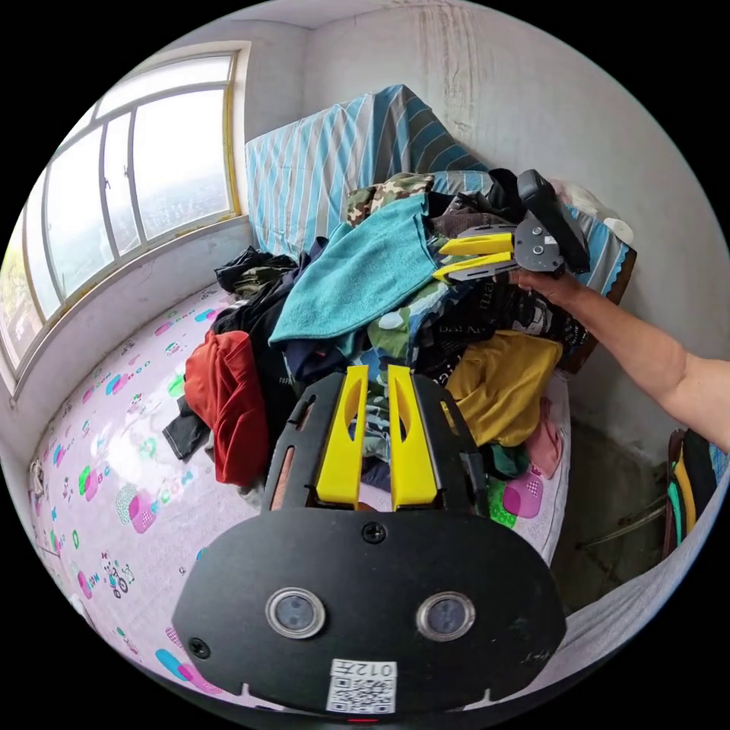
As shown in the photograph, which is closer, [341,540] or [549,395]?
[341,540]

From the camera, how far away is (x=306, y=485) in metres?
0.06

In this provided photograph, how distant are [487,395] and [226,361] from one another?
586mm

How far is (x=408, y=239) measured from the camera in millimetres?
395

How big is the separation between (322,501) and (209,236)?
6.047ft

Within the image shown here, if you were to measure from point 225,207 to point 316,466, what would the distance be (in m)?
2.16

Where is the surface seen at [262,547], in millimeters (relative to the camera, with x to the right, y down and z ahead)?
(-28, 46, 40)

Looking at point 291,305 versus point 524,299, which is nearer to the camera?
point 524,299

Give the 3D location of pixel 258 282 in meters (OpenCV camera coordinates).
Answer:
(-0.551, -0.439, 0.925)

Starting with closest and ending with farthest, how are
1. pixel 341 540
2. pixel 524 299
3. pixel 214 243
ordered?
pixel 341 540
pixel 524 299
pixel 214 243

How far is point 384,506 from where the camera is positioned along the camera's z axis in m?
0.42

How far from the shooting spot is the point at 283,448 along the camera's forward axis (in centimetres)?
7.5

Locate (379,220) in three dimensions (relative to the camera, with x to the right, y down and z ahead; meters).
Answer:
(0.026, -0.400, 0.488)

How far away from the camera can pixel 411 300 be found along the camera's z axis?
356 mm

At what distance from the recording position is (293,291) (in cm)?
49.6

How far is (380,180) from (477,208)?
1.494ft

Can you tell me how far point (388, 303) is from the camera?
14.99 inches

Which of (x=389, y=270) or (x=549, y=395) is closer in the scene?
(x=389, y=270)

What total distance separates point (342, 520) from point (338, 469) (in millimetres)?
21

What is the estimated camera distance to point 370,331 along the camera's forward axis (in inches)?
15.90

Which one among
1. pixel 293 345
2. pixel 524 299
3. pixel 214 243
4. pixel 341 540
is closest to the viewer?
pixel 341 540

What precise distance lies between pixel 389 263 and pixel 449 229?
0.15m

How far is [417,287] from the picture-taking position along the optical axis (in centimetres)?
35.4
